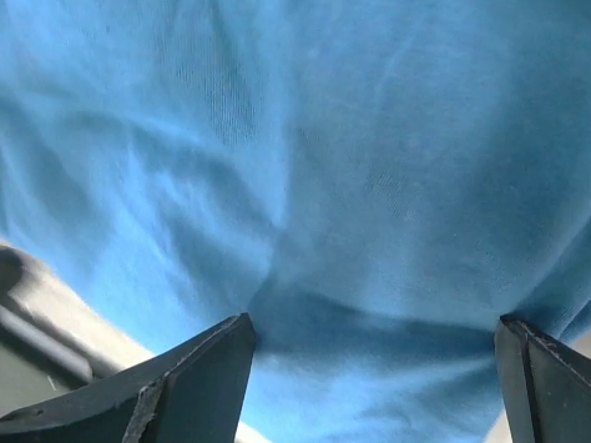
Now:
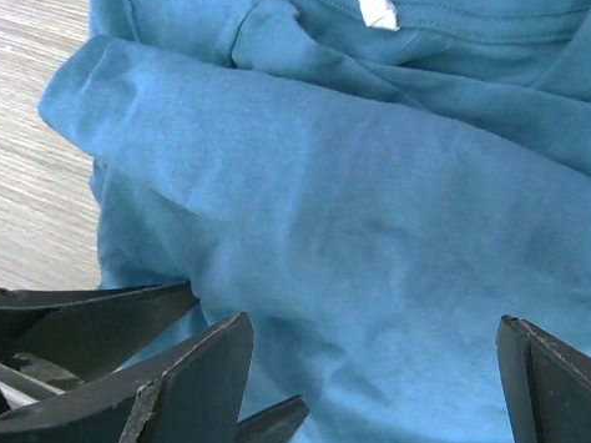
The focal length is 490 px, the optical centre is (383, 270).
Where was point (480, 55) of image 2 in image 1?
out of view
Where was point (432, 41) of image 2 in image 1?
out of view
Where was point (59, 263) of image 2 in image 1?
out of view
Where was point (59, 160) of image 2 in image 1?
out of view
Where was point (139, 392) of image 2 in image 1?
on the gripper
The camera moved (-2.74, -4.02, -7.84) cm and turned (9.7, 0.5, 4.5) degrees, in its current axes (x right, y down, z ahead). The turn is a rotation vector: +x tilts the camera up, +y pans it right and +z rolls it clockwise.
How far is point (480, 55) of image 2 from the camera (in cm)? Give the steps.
In image 1: out of view, so can't triangulate
Depth ≈ 18.7 cm
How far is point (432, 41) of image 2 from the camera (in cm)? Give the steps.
In image 1: out of view, so can't triangulate
Depth ≈ 18.8 cm
